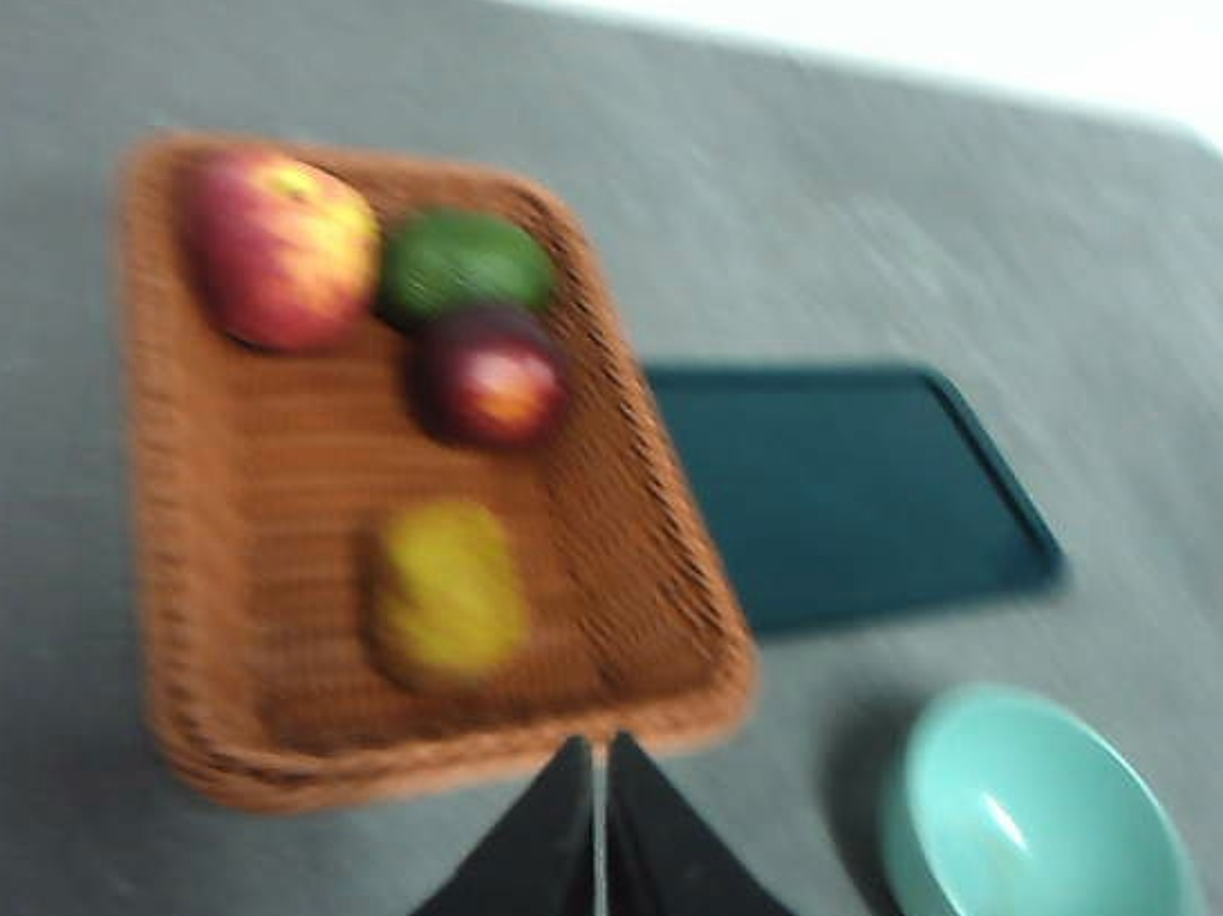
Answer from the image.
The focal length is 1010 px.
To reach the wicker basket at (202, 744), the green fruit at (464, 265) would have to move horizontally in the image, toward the left.
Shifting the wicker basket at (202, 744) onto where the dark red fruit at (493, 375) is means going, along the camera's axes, 7 centimetres right, 12 centimetres up and 12 centimetres forward.
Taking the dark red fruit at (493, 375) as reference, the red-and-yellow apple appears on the left side in the photo.
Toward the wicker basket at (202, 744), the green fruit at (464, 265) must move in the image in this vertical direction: down.
